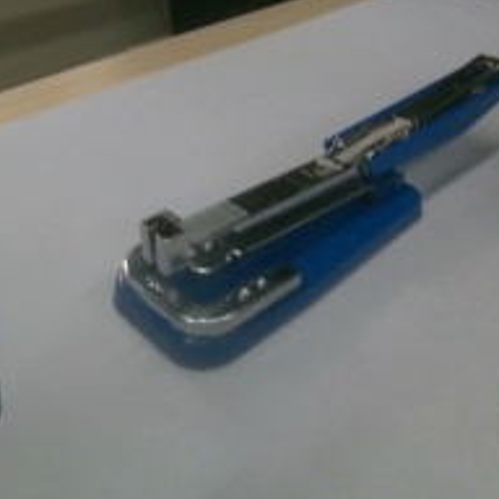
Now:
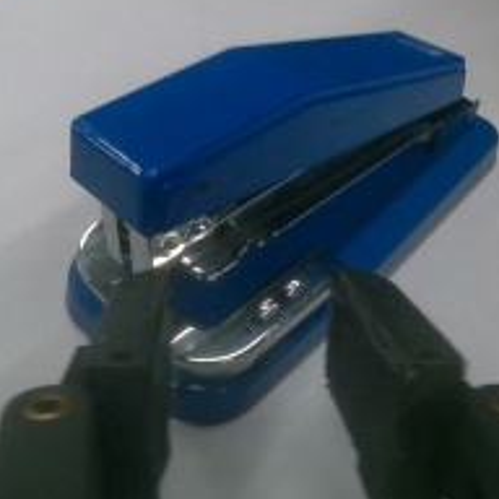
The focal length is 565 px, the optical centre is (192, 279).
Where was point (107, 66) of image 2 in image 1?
[144, 154]
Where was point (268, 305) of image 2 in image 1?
[245, 293]
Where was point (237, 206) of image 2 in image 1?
[224, 230]
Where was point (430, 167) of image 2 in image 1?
[367, 216]
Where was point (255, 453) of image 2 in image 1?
[234, 387]
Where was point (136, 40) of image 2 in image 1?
[166, 137]
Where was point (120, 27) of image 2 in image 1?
[155, 128]
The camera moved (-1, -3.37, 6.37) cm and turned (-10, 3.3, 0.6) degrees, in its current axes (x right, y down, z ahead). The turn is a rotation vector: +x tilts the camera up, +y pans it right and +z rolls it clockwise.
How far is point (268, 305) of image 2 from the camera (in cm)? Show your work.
In image 1: (245, 293)
Lens distortion: small
Without the rotation = (245, 293) rotated by (10, -3.3, -0.6) degrees = (212, 193)
Shift in y = 193 − 305 = -112 px
Pixels from centre = 193 − 279 = -86 px
Depth = (focal length × move down − pixels from centre × move ahead) ÷ shift = (565 × (-3.37) − (-86) × 6.37) ÷ (-112) = (-1904.05 − (-547.82)) ÷ (-112) = -1356.23 ÷ (-112) = 12.1 cm
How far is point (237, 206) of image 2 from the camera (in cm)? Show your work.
In image 1: (224, 230)
Lens distortion: small
Without the rotation = (224, 230) rotated by (10, -3.3, -0.6) degrees = (191, 128)
Shift in y = 128 − 206 = -78 px
Pixels from centre = 128 − 279 = -151 px
Depth = (focal length × move down − pixels from centre × move ahead) ÷ shift = (565 × (-3.37) − (-151) × 6.37) ÷ (-78) = (-1904.05 − (-961.87)) ÷ (-78) = -942.18 ÷ (-78) = 12.1 cm
